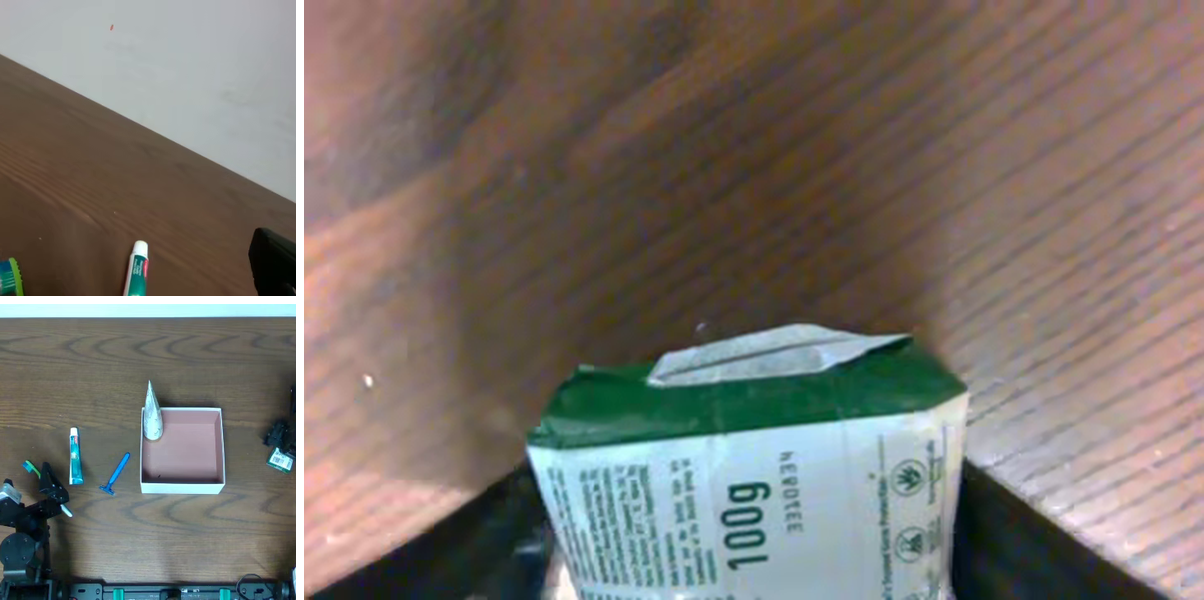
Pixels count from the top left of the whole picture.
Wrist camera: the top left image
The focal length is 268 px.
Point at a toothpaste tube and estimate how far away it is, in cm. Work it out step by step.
Position in the image: (136, 276)
Edges: (127, 267), (148, 269)
Span in pixels = √((148 - 127)² + (269 - 267)²) = 21 px
Actual span ≈ 2.2 cm
Distance from the camera = focal length × actual span / span in pixels = 268 × 2.2 / 21 = 28.1 cm
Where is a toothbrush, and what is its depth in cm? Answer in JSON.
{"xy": [10, 278], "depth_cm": 22.7}
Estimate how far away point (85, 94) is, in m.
0.638
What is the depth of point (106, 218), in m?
0.346
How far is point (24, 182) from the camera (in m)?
0.341
